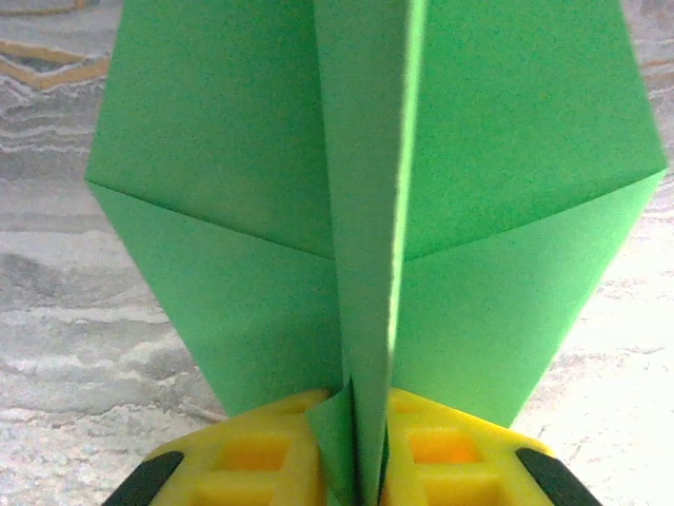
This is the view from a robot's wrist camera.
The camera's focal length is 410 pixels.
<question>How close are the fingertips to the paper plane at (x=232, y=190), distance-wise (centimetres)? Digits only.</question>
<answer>5.4</answer>
